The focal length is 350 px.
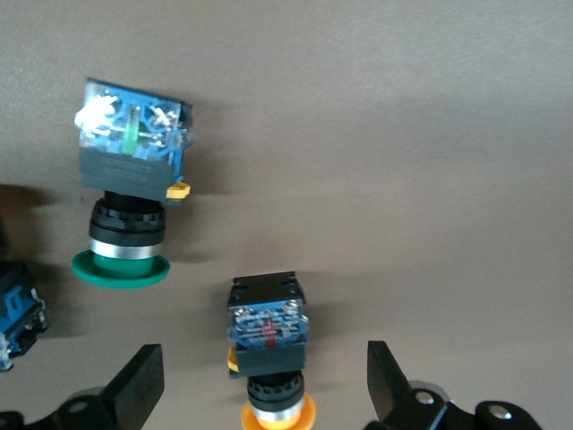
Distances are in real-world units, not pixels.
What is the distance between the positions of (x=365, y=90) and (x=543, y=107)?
0.088 m

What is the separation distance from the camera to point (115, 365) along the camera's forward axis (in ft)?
0.611

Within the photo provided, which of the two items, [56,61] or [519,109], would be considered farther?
[519,109]

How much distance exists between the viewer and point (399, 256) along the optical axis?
0.182 metres

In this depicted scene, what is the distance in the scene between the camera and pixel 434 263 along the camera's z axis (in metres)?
0.185

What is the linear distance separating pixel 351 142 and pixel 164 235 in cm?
9.5

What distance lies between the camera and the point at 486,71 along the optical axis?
158 millimetres

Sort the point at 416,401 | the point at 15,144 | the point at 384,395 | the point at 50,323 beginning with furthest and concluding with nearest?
the point at 50,323 → the point at 15,144 → the point at 384,395 → the point at 416,401

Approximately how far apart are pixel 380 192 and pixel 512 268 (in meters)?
0.091

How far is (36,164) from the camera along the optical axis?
15.3 centimetres

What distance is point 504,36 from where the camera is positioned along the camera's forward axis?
0.154 metres

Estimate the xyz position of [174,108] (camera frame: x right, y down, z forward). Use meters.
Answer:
(-0.043, -0.041, 0.129)

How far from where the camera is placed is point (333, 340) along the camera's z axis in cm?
19.5

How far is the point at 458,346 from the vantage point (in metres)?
0.204

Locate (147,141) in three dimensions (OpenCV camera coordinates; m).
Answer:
(-0.053, -0.029, 0.129)

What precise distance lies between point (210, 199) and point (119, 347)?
0.315 ft

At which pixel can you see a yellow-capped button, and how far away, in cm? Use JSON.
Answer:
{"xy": [269, 344], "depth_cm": 15.9}
